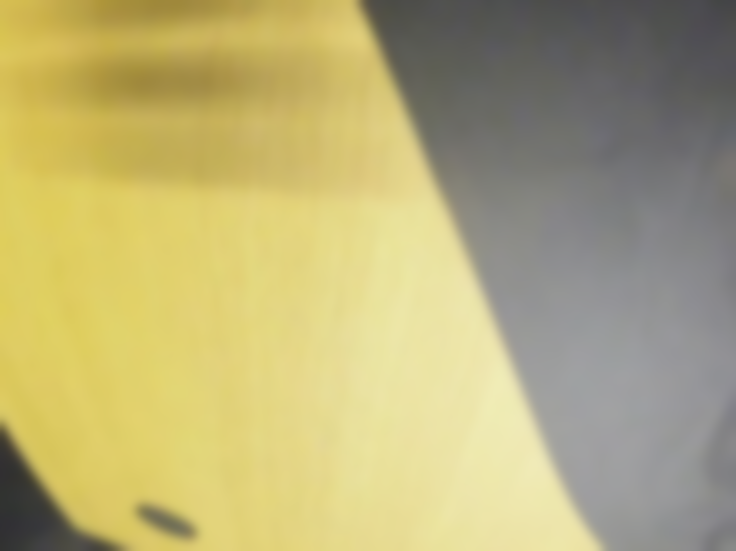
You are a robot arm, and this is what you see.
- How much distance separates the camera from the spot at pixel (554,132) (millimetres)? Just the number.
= 181
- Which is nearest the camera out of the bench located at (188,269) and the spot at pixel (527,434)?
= bench located at (188,269)
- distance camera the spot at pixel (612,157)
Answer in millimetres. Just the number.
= 180
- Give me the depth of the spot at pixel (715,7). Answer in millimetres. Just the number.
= 141
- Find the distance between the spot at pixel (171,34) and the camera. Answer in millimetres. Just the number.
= 187
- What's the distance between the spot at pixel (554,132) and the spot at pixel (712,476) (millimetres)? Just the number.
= 257
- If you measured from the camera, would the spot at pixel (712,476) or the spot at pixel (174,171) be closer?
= spot at pixel (174,171)
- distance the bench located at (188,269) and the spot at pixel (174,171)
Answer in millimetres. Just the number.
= 53
